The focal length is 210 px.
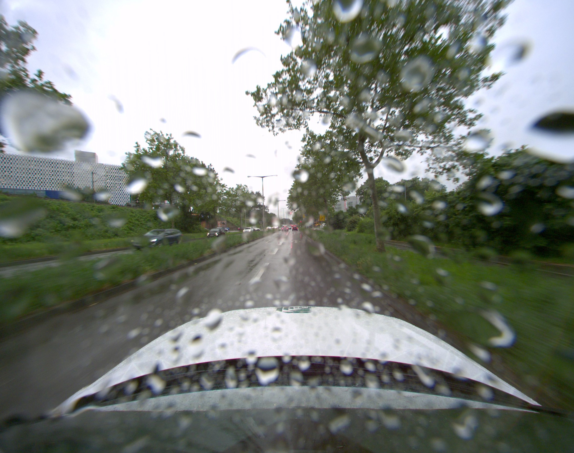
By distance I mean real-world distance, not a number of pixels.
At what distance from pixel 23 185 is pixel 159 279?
390ft

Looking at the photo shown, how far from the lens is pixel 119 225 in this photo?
34.3 m

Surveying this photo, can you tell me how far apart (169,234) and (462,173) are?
752 inches

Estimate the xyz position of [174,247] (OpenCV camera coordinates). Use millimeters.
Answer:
(-4429, 833, 8154)

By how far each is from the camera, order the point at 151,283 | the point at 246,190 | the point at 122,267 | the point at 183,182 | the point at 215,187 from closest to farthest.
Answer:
the point at 122,267
the point at 151,283
the point at 183,182
the point at 215,187
the point at 246,190

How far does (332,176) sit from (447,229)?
8977 mm

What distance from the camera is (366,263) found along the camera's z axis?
6.21 m

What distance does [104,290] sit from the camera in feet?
15.9

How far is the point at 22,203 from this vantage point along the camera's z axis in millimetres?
25000

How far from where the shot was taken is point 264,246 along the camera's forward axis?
16652 millimetres

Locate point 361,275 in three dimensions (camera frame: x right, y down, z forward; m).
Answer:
(2.02, 1.42, 6.11)

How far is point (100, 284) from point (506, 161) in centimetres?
1555

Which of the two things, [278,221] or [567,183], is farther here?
[278,221]

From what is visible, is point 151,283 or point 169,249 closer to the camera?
point 151,283

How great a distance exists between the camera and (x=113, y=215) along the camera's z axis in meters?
34.9

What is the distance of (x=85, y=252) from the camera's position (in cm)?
1272

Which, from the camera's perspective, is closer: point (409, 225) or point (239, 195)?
point (409, 225)

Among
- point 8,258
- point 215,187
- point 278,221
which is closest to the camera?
point 8,258

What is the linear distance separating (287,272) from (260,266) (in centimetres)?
150

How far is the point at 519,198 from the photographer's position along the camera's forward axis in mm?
10904

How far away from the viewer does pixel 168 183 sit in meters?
23.4

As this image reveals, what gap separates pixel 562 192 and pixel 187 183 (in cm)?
2646

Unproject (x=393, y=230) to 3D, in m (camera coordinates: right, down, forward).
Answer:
(9.91, 0.53, 20.76)
